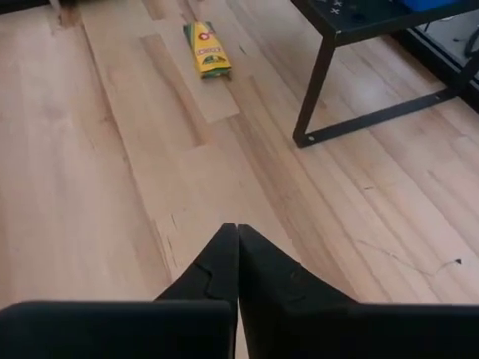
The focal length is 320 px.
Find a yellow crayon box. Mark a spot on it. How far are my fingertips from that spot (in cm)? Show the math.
Where the fingertips would meet: pixel (241, 237), depth ~ 10.9 cm
Yellow crayon box: pixel (211, 59), depth ~ 39.2 cm
Ahead = object depth - fingertip depth = 39.2 - 10.9 = 28.3 cm
Right of the fingertips ~ -0.9 cm
Down from the fingertips ~ -16.8 cm
Distance = sqrt(ahead**2 + right**2 + down**2) = sqrt(28.3**2 + (-0.9)**2 + (-16.8)**2) = 32.9 cm
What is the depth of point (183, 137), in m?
0.35
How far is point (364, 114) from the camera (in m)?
0.37
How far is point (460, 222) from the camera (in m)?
0.30
